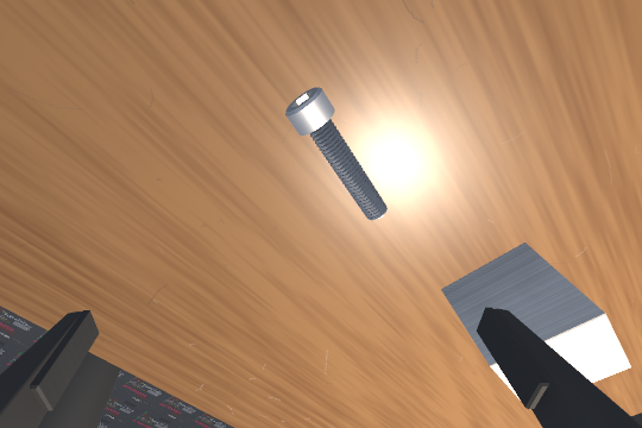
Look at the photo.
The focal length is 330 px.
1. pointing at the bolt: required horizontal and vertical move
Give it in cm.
2.2 centimetres right; 2.6 centimetres up
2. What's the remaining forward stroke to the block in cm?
about 5.6 centimetres
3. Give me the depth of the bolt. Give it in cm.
about 14.7 centimetres
